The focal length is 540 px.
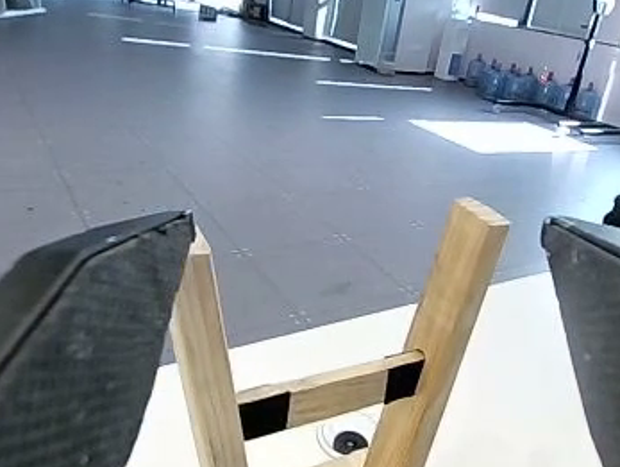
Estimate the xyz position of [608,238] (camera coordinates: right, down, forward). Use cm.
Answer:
(4.4, 0.1, 7.5)

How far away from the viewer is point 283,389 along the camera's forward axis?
0.776 ft

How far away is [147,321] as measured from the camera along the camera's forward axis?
0.088m

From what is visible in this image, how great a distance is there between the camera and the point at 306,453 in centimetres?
43.5

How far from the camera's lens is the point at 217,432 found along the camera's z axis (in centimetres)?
22.6

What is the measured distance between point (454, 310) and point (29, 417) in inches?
7.84

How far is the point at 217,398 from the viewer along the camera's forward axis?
215 mm

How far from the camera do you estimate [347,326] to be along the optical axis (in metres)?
0.587

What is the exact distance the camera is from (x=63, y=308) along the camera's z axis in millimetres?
67

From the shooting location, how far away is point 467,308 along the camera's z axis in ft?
0.777

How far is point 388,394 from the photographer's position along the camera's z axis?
25.1 centimetres

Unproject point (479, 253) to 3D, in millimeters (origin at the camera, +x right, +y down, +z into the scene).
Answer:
(74, 9, 229)

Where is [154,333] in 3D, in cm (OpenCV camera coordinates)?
(-2.4, 1.6, 9.0)
